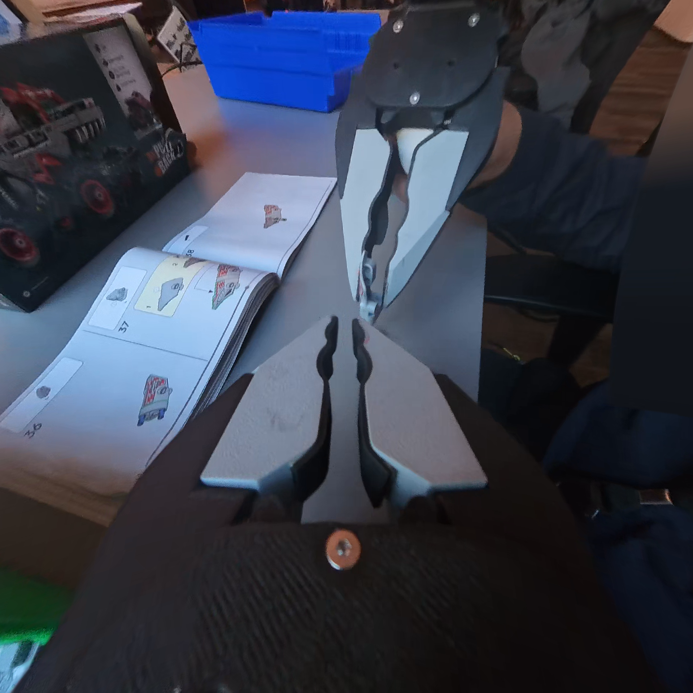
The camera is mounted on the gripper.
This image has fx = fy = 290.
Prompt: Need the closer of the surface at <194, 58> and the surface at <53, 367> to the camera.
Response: Closer: the surface at <53, 367>

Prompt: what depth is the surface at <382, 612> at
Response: 4.3 cm from the camera.

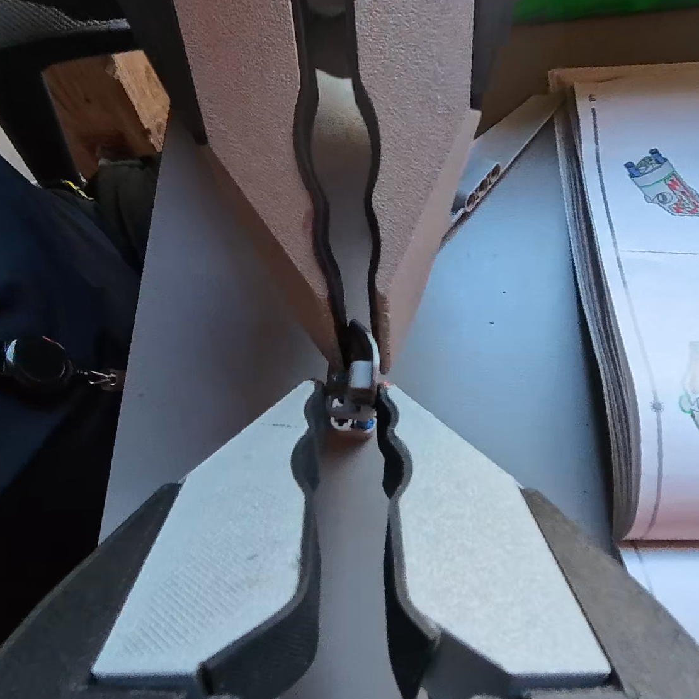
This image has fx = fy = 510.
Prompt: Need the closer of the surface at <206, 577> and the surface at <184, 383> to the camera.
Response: Closer: the surface at <206, 577>

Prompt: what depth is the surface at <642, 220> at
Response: 19.3 cm from the camera.

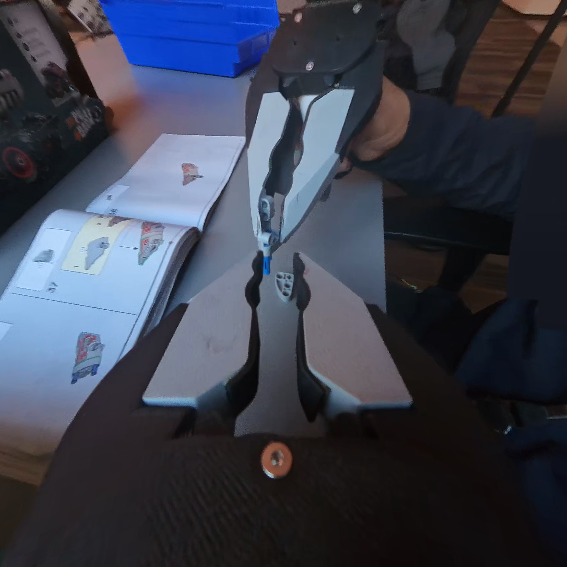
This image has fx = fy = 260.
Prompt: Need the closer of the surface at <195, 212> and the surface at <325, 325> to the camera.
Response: Closer: the surface at <325, 325>

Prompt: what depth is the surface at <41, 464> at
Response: 14.5 cm from the camera.

